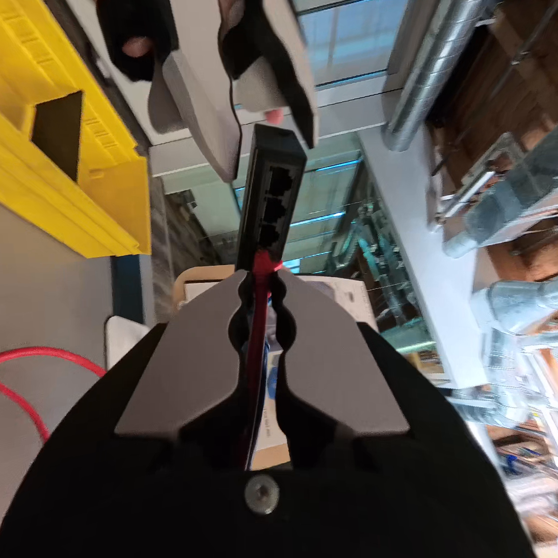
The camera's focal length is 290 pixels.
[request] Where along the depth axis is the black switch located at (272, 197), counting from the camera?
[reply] Approximately 13.8 cm.
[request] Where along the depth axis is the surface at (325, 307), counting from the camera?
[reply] Approximately 10.3 cm.
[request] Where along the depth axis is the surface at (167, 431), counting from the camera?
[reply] Approximately 6.2 cm.
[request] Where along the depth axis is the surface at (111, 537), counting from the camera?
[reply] Approximately 4.2 cm.
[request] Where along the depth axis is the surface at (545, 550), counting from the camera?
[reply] Approximately 225.5 cm.
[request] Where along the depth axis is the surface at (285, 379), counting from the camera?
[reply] Approximately 7.5 cm.
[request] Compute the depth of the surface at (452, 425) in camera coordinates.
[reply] Approximately 6.6 cm.
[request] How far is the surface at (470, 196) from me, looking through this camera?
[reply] Approximately 250.9 cm.
